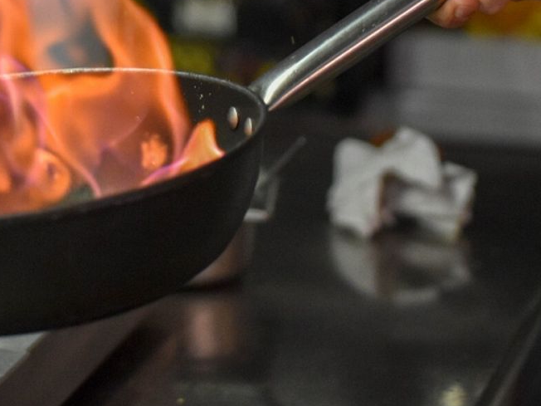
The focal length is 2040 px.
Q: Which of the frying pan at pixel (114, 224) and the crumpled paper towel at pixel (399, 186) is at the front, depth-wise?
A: The frying pan
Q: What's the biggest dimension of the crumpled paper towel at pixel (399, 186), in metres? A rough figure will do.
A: About 0.10 m
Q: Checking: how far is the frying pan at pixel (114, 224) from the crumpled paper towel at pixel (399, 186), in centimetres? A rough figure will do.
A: About 56 cm
